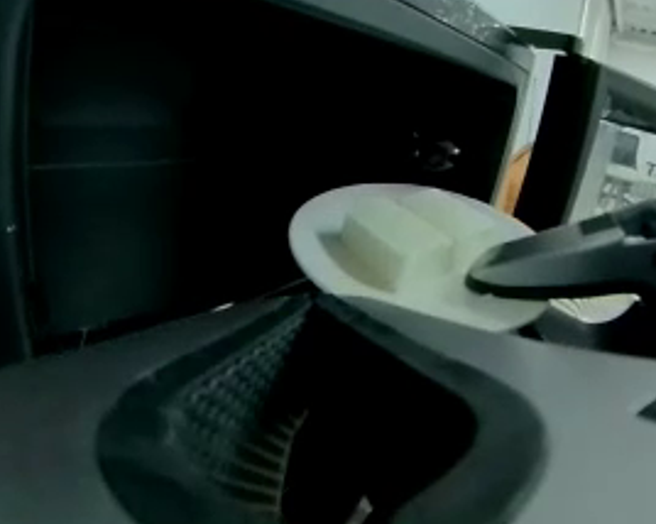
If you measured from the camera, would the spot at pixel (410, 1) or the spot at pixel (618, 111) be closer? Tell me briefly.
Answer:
Looks like the spot at pixel (410, 1).
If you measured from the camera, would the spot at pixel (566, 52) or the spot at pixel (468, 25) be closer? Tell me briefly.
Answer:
Looks like the spot at pixel (468, 25).
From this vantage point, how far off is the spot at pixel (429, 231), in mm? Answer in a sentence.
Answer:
The camera is 182 mm from the spot at pixel (429, 231).
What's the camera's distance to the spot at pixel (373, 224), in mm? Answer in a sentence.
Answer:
The camera is 180 mm from the spot at pixel (373, 224).
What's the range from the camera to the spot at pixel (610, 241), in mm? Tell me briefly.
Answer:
145 mm, roughly.
